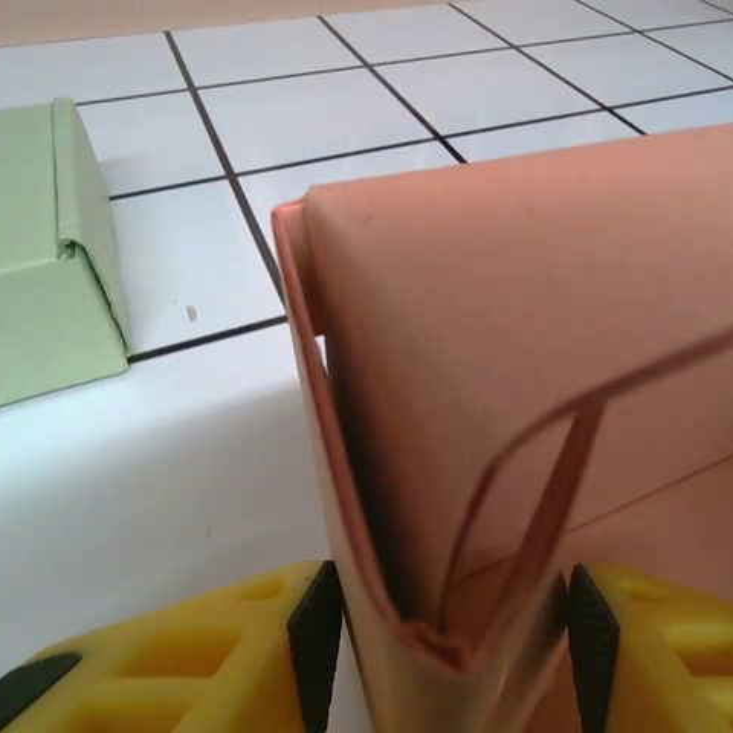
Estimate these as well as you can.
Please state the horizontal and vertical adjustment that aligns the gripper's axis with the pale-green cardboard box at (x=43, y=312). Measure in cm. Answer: left: 10.6, up: 1.7
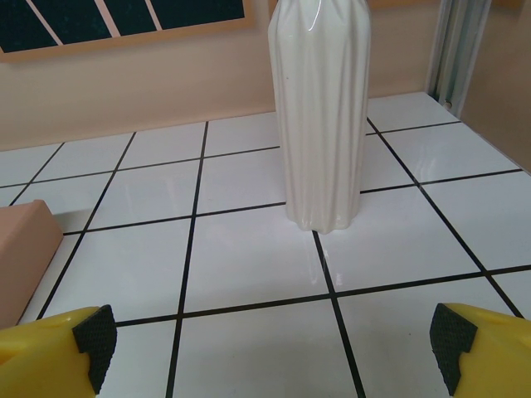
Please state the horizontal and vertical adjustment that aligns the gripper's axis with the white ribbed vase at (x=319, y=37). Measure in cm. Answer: right: 2.5, up: 7.3
